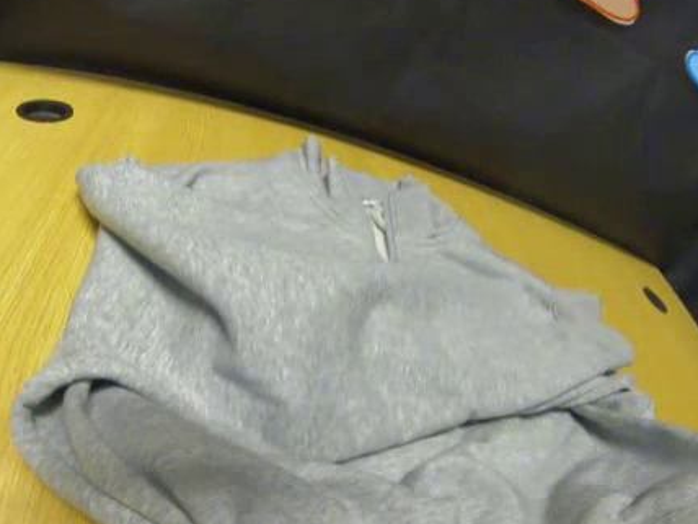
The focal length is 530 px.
Is the spot at pixel x=305, y=284 farther from the camera than the spot at pixel x=483, y=351, or is it the other way around? The spot at pixel x=483, y=351
what's the real distance the spot at pixel x=248, y=306 to the grey sweatshirt at x=328, y=394
Measure in centimetres. No need to be exact. Around 6 cm
From the camera's point of view, which is nearer: the spot at pixel x=248, y=306 or the spot at pixel x=537, y=245? The spot at pixel x=248, y=306
How far away does the grey sweatshirt at x=328, y=394 sit from the point where this was shot, in centimetres? No need to be exact. Around 24 cm
